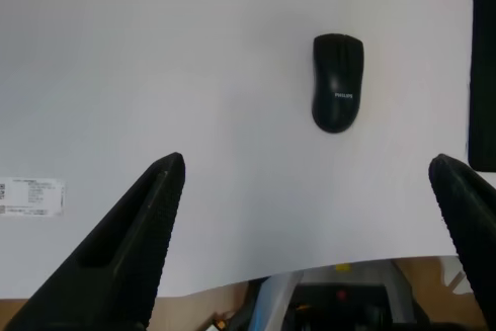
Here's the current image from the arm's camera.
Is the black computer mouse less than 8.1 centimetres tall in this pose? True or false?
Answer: true
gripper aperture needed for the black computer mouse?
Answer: about 4.9 centimetres
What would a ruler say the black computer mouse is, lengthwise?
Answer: about 10.6 centimetres
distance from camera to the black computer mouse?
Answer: about 35.7 centimetres
